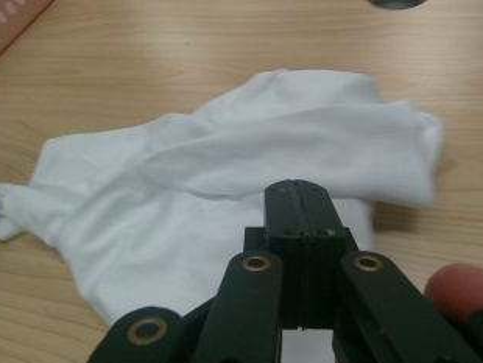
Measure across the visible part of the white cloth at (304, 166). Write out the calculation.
Physical size ~ 21.0 cm
Edges: (54, 246), (440, 124)
Size in pixels = sqrt((440 - 54)**2 + (246 - 124)**2) = 405 px
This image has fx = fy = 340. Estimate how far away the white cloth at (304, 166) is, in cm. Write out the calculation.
Distance = focal length * physical size / size in pixels = 340 * 21.0 / 405 = 17.6 cm
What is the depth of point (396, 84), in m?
0.210
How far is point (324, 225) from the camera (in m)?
0.083
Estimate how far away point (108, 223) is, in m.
0.176
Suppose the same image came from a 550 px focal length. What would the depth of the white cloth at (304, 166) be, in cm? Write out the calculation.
Distance = focal length * physical size / size in pixels = 550 * 21.0 / 405 = 28.5 cm
